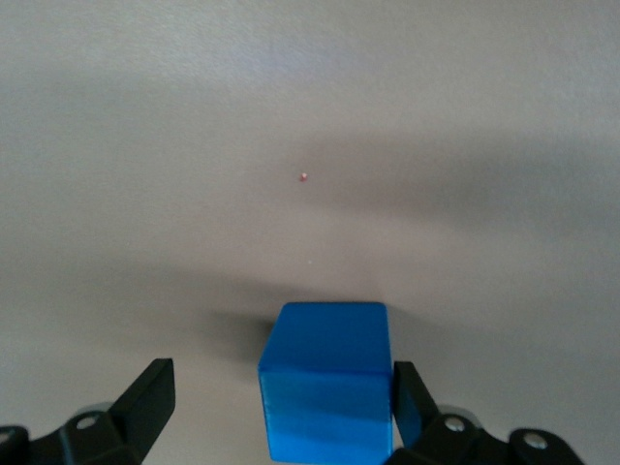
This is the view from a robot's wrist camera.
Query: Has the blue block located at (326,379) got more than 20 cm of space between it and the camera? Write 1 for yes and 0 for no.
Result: 0
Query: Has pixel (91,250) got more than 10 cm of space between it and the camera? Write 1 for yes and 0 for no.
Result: 1
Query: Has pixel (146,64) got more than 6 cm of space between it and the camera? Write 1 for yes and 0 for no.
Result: 1
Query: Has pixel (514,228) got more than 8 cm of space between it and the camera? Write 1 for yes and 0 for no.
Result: 1
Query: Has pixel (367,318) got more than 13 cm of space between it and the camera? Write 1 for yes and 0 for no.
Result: 1
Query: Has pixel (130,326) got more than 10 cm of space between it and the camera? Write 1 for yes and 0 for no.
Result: 1
